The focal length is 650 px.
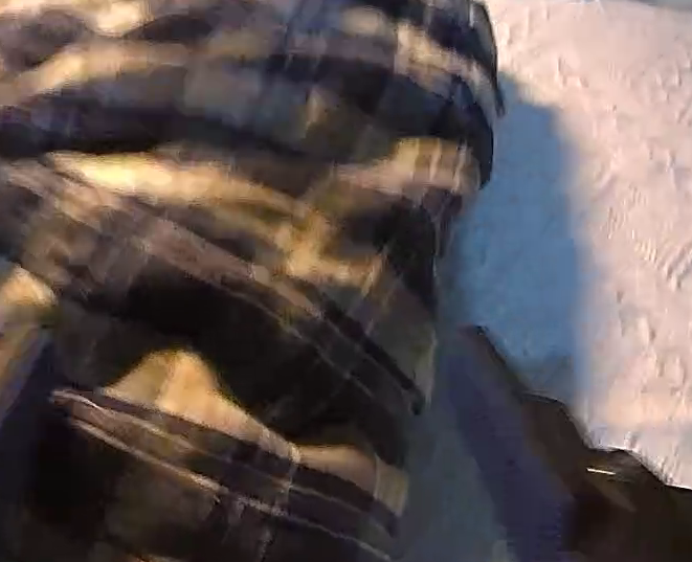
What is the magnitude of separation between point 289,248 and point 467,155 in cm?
6.1

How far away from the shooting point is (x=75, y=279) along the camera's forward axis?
0.123 m

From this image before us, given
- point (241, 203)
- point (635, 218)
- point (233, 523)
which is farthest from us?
point (635, 218)

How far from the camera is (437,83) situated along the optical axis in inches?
6.45

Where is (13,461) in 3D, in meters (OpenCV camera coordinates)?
(-0.047, 0.028, 0.083)

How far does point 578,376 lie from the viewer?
0.569 feet

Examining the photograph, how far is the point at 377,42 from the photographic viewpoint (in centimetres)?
16.1

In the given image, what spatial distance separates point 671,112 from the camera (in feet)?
0.790

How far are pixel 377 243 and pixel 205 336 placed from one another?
4.2 cm

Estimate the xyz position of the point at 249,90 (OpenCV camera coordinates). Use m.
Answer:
(-0.022, -0.045, 0.146)

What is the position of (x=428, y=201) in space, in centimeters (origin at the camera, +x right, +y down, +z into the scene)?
(1.9, -1.8, 14.8)

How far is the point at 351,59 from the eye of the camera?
0.509ft

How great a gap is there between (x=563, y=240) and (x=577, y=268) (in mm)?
12

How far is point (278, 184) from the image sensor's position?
5.46 inches

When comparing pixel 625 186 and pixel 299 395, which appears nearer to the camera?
pixel 299 395

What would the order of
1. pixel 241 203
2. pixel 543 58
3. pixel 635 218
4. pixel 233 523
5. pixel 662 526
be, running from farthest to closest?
pixel 543 58
pixel 635 218
pixel 241 203
pixel 233 523
pixel 662 526

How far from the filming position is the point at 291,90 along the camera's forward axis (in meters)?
0.149

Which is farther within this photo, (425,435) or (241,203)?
(425,435)

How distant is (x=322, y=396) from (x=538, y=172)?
0.135 meters

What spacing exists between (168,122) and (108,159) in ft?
0.053

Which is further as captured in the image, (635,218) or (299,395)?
(635,218)

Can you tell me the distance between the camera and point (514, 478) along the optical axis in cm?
9.1

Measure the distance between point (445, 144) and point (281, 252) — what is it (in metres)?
0.058
